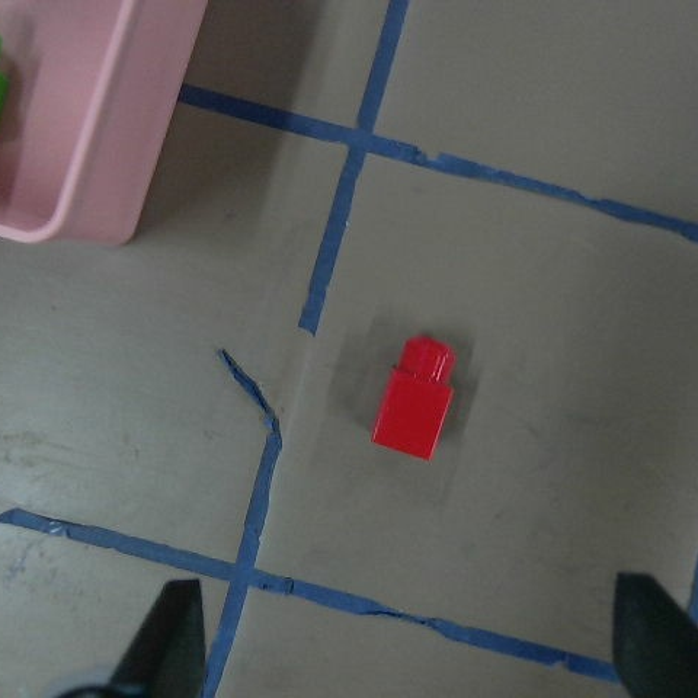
- how do i move the hand so it points straight at the red block at (x=413, y=400), left/right and up/down
- right by 1.6cm, up by 1.4cm
- How far must the end effector move forward until its tips are level with the red block at (x=413, y=400)?
A. 16.9cm
B. 10.7cm
- A
